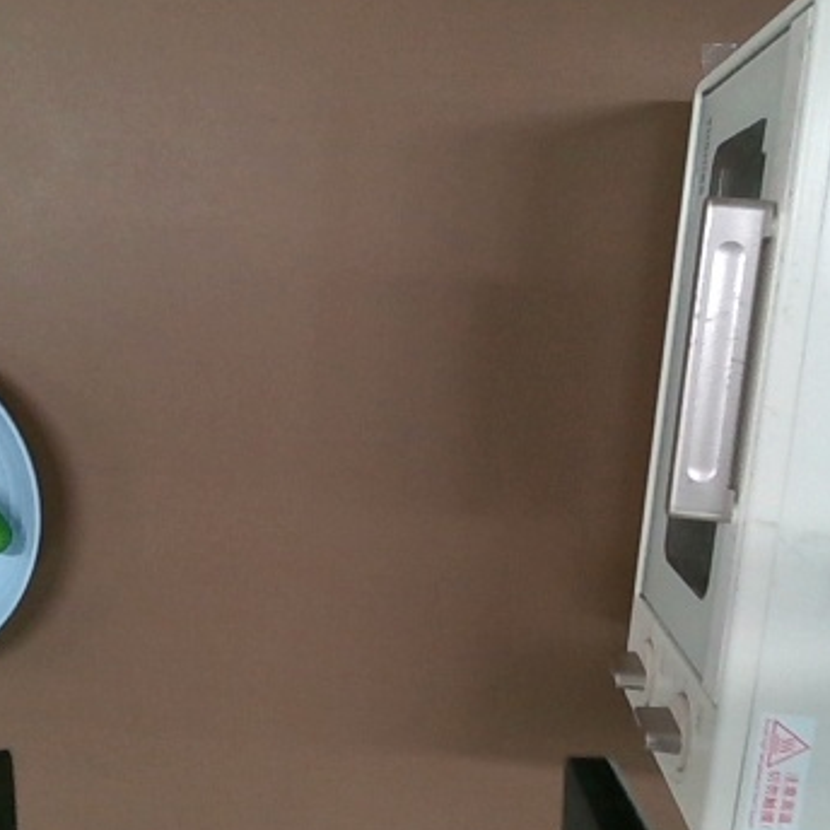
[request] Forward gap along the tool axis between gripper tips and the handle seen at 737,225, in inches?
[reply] 9.4 inches.
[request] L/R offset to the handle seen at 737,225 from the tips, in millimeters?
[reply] Right by 159 millimeters.
